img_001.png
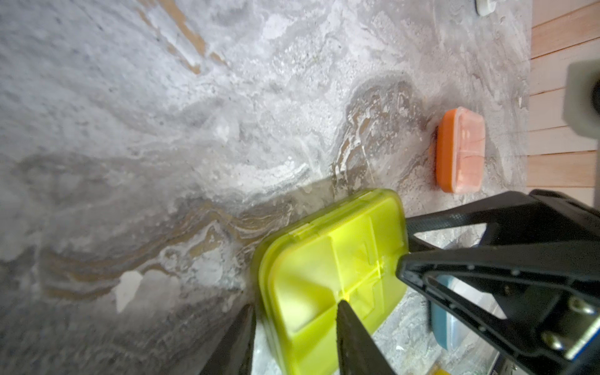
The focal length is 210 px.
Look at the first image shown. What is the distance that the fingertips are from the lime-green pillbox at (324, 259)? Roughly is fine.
It's 3 cm.
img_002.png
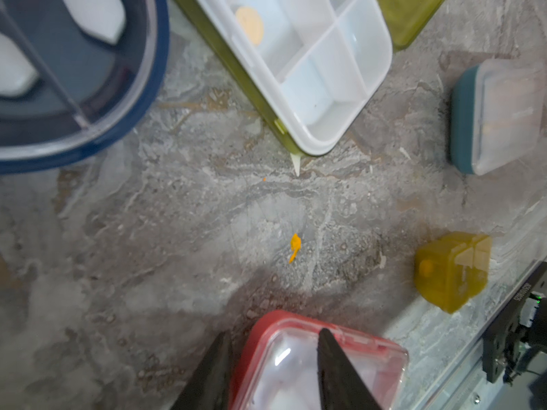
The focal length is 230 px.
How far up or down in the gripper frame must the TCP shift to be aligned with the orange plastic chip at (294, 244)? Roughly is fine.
You need 2 cm up.
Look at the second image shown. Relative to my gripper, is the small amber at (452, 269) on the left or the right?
Hmm, right.
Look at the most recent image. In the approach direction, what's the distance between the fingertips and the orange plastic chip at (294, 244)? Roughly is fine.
3 cm or so.
